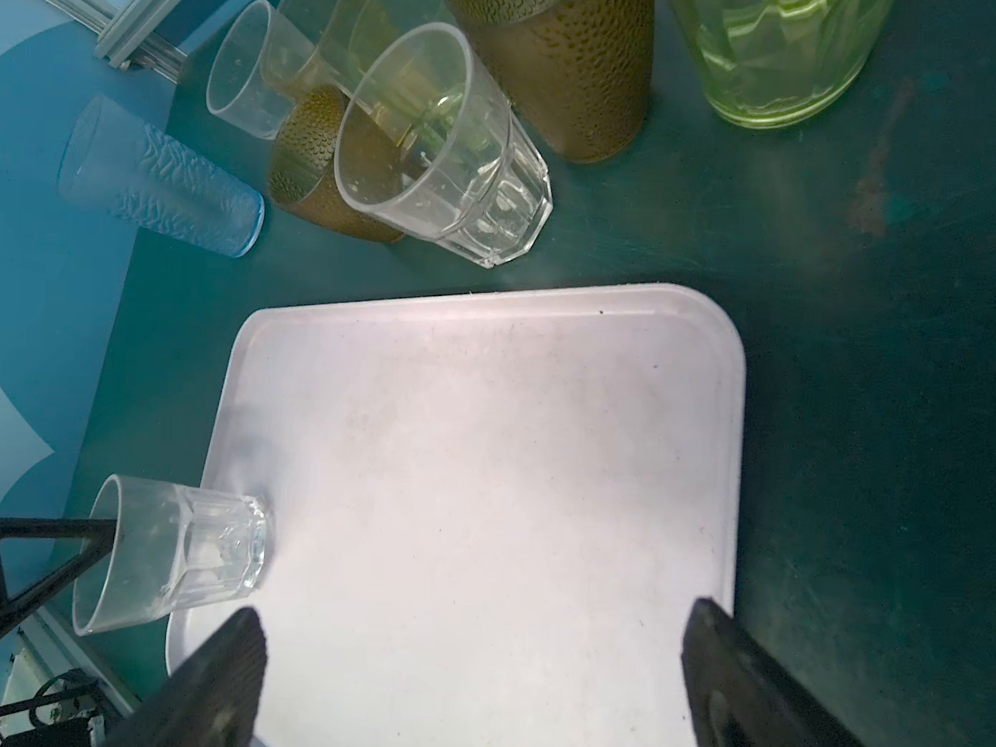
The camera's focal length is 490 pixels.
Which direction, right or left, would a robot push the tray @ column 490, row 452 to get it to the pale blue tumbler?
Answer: left
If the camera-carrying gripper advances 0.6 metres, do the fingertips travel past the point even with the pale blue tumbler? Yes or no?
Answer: yes
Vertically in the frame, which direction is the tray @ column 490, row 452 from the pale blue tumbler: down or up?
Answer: down
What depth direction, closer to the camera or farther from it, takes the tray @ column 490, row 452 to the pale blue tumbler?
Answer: farther
